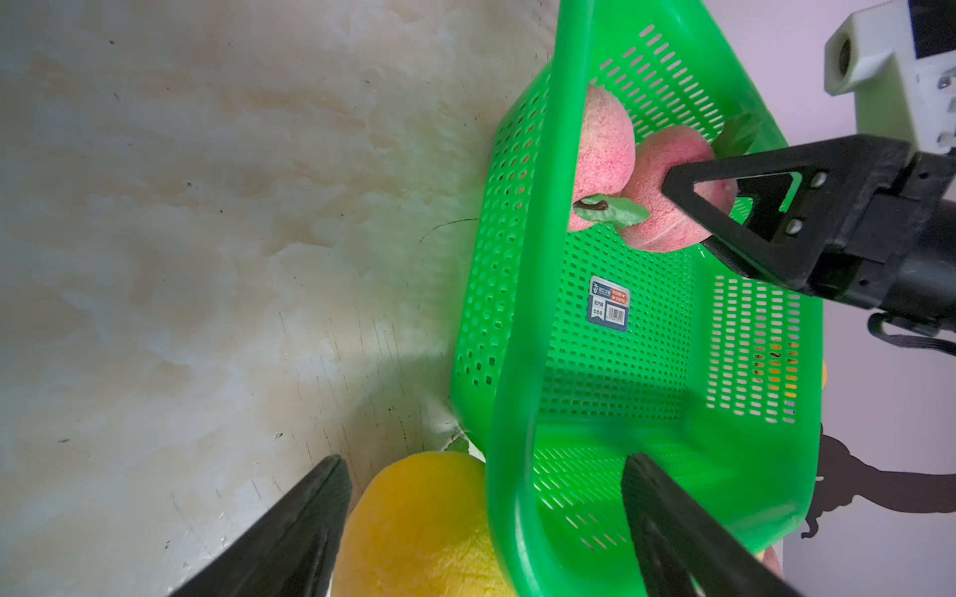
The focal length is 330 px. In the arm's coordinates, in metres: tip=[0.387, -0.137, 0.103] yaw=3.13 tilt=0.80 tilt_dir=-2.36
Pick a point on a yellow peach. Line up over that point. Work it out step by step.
Yellow peach: at (419, 527)
Spot straight below the gripper: (473, 471)
Offset right in the picture ≈ -0.003 m
Offset up in the picture ≈ -0.028 m
Picture right, in the arm's axes = (cos(yaw), sin(yaw)) = (cos(3.13), sin(3.13)) = (-1.000, 0.012)
Picture up, in the arm's axes = (-sin(yaw), cos(yaw)) = (-0.012, -1.000)
Move = offset right × picture right + offset up × picture up = -0.003 × (-1.000, 0.012) + (-0.028) × (-0.012, -1.000) = (0.003, 0.028) m
Target = tip + move = (0.387, -0.137) + (0.003, 0.028) = (0.390, -0.109) m
Distance to move = √(0.003² + 0.028²) = 0.028 m
Lined up already (within 0.02 m)? 0.028 ≥ 0.02, so no
